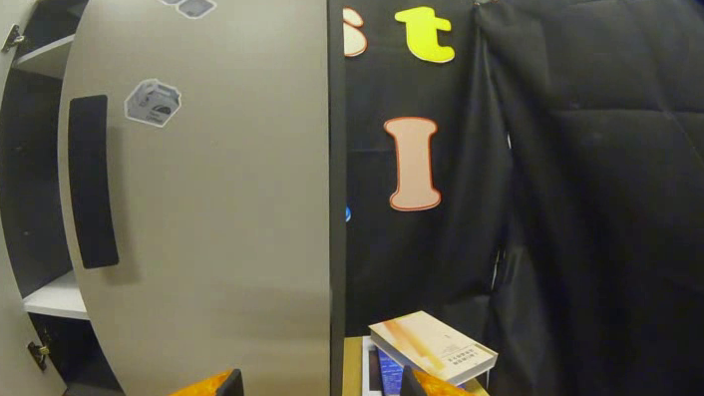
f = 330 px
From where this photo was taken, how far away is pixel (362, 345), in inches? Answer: Roughly 28.8 in.
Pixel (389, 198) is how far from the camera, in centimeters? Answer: Roughly 88.5 cm.
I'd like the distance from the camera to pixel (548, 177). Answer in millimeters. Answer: Roughly 750 mm.
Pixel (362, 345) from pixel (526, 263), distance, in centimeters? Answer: Roughly 58.9 cm.
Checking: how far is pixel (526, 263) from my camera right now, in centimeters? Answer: Roughly 88.6 cm.
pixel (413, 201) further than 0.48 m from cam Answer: Yes.
